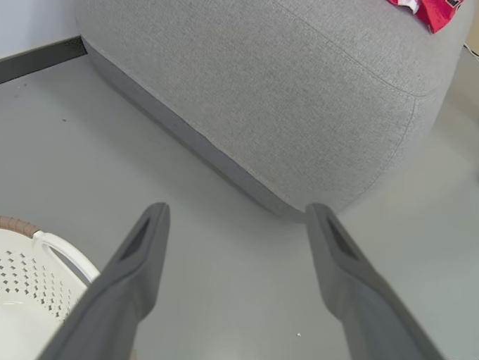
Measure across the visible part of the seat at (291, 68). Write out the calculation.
Physical size: about 54.2 cm
Endpoints: (76, 3), (437, 113)
Size in pixels = sqrt((437 - 76)^2 + (113 - 3)^2) = 377 px
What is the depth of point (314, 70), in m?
0.389
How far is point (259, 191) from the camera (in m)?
0.574
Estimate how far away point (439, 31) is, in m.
0.461
